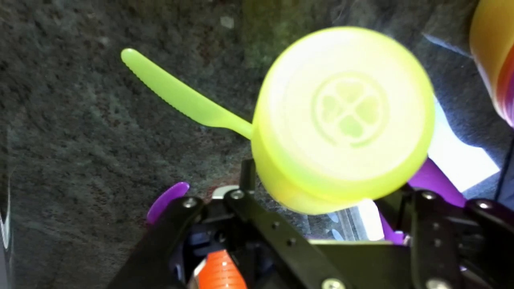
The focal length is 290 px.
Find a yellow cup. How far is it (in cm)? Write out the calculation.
Location: (341, 133)
Endpoints: (319, 31), (363, 199)
Span in pixels = √((363 - 319)² + (199 - 31)²) = 174 px
Physical span ≈ 5.5 cm
Distance = focal length · physical span / span in pixels = 290 · 5.5 / 174 = 9.2 cm
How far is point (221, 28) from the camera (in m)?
0.16
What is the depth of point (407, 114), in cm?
9.0
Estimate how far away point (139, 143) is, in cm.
22.5
